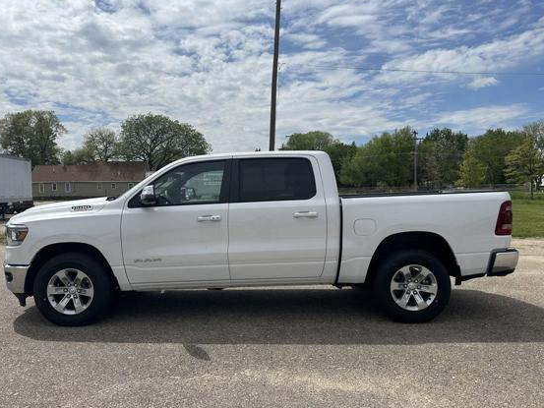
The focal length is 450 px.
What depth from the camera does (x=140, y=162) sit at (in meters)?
75.7

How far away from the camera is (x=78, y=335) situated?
4756 mm

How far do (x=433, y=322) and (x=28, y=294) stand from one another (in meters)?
4.59

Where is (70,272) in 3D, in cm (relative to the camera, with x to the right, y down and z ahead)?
(-225, 77, 500)

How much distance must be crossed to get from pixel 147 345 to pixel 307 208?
219cm

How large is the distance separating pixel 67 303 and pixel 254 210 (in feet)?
7.70

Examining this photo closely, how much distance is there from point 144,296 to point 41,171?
76.3 meters

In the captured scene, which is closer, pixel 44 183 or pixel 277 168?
pixel 277 168

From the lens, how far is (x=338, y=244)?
5.04 m

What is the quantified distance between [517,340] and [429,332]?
83cm

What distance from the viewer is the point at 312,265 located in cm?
504

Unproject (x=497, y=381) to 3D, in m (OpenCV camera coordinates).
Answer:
(1.79, 1.42, 3.63)

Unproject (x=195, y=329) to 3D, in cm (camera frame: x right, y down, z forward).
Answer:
(-84, 138, 494)

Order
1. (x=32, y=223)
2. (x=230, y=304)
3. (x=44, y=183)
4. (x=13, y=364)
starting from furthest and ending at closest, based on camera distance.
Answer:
(x=44, y=183), (x=230, y=304), (x=32, y=223), (x=13, y=364)

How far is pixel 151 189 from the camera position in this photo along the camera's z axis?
191 inches

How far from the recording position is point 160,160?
76.8m

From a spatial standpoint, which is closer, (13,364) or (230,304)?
(13,364)

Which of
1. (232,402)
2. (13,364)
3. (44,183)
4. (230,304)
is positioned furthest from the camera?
(44,183)

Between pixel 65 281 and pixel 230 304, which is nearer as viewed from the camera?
pixel 65 281

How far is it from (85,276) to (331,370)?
9.46 ft

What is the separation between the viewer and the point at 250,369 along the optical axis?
3904 mm

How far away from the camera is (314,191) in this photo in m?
5.11

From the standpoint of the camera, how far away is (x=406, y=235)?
16.9 feet
